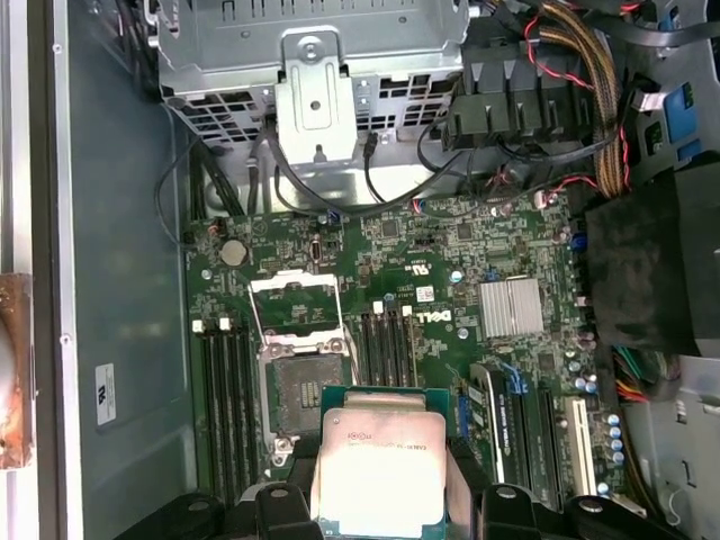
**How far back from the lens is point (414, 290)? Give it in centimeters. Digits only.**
34.7

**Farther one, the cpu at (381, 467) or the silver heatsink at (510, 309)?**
silver heatsink

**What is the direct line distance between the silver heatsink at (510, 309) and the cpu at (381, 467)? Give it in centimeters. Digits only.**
21.9

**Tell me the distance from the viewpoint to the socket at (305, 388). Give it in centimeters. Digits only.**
33.9

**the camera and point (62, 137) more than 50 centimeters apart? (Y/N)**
N.

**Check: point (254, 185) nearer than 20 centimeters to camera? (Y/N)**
N.

